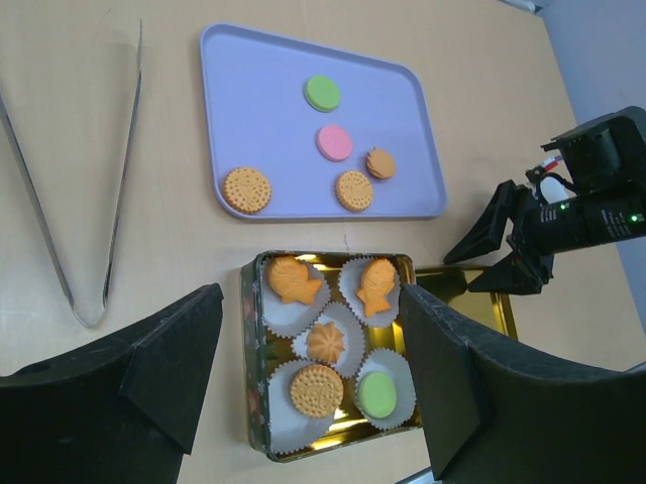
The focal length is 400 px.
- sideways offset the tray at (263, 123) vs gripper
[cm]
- 6.0 centimeters to the left
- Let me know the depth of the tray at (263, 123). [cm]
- 42.8 centimeters
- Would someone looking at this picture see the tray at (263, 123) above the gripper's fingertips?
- yes
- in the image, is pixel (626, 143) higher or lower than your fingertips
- higher
